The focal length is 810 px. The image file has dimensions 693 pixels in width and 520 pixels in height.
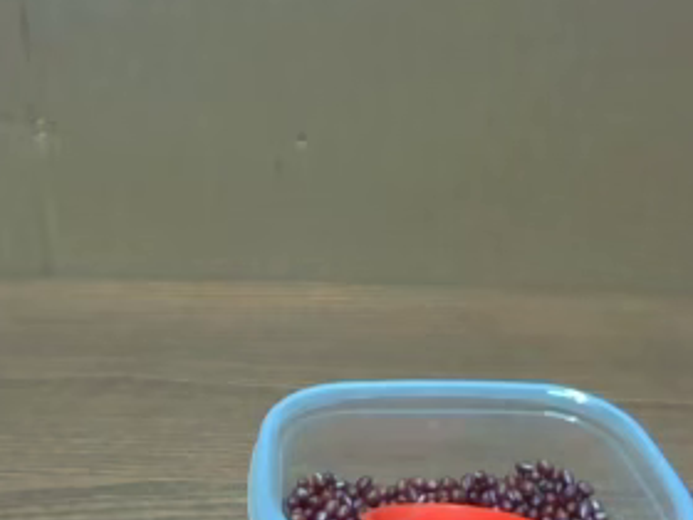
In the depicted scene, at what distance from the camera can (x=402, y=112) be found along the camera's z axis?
58.3cm

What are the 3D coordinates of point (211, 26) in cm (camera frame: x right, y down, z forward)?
(-9.3, -15.9, 55.2)

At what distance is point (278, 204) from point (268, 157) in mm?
37

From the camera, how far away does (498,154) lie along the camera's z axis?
59.9 centimetres

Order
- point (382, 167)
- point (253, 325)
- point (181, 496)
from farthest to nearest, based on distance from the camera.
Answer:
1. point (382, 167)
2. point (253, 325)
3. point (181, 496)

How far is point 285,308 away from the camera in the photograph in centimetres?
58.6

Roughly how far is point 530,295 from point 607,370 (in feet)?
0.377

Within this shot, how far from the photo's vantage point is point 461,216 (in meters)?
0.616

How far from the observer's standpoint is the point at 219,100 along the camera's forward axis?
57.2 cm

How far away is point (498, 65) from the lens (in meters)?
0.574

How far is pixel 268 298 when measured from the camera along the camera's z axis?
599 mm

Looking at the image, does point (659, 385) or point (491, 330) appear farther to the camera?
point (491, 330)

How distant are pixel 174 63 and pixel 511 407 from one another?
347 millimetres

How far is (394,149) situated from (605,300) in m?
0.200

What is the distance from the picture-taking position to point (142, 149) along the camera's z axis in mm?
582

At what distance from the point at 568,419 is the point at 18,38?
438 millimetres

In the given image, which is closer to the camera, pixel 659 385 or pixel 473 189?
pixel 659 385

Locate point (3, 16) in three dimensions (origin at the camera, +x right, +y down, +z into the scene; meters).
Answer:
(-0.234, -0.166, 0.542)

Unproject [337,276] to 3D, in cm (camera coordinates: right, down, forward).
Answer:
(-0.8, 1.3, 62.9)

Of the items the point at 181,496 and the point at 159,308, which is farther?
the point at 159,308

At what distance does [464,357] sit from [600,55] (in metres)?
0.232

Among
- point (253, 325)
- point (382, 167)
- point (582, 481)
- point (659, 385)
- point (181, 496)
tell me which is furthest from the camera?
point (382, 167)

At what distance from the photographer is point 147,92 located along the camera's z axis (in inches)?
22.32
